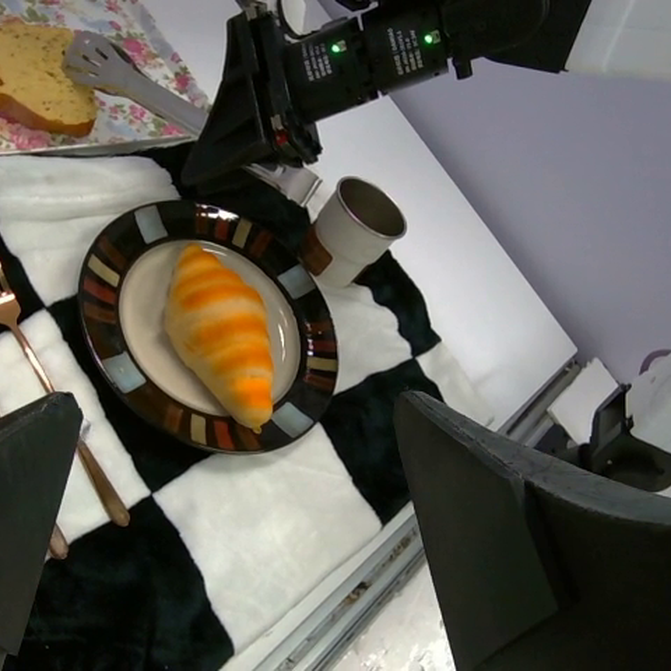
Which of the orange-golden ridged croissant or the plate near (129, 264) would a compact lightbox more easily hold for photographing?
the orange-golden ridged croissant

If someone assumed the plate near (129, 264) was exactly as large as the orange-golden ridged croissant, would they underestimate or overestimate the size of the plate near (129, 264)?
underestimate

Should a person facing the camera turn left to look at the orange-golden ridged croissant?
no

Going by the picture, should the orange-golden ridged croissant be shifted right or left to make it more off-centre?
left

